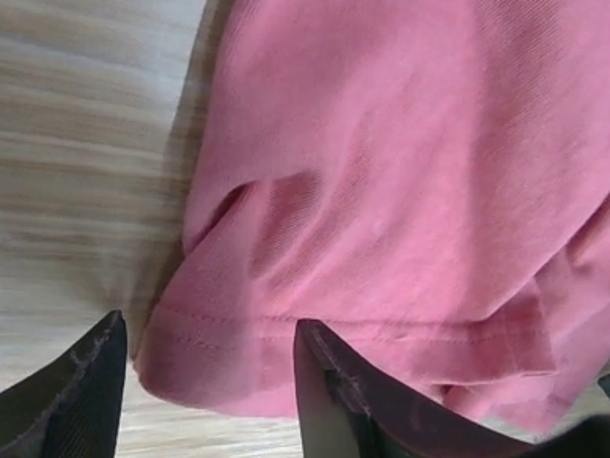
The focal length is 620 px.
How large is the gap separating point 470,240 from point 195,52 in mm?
101

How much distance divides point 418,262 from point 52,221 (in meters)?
0.10

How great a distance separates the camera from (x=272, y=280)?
158mm

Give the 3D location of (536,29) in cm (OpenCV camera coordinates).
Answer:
(5.2, -4.5, 14.7)

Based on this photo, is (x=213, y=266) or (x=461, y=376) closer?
(x=213, y=266)

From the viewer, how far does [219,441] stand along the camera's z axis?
0.639ft

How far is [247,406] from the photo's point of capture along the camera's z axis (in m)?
0.17

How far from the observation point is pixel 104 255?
0.14 meters

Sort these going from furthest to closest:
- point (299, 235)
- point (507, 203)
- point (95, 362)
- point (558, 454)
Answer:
point (507, 203) > point (299, 235) > point (95, 362) > point (558, 454)

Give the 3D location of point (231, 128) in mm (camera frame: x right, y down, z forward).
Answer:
(-15, -21, 129)

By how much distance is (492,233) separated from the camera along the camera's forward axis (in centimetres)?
18.3

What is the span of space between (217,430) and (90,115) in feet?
0.37

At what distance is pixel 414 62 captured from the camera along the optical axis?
0.469 ft

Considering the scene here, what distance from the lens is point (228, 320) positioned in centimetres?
15.3

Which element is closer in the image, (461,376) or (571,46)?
(571,46)

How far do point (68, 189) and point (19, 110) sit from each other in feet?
0.06

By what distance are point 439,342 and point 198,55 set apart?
12.6cm

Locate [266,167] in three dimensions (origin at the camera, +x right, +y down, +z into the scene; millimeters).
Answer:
(-9, -13, 136)

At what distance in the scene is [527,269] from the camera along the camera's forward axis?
0.622 feet

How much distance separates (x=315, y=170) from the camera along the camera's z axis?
5.59 inches

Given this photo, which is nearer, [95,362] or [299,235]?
[95,362]

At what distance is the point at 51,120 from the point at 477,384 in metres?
0.16

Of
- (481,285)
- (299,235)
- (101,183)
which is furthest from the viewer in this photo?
(481,285)
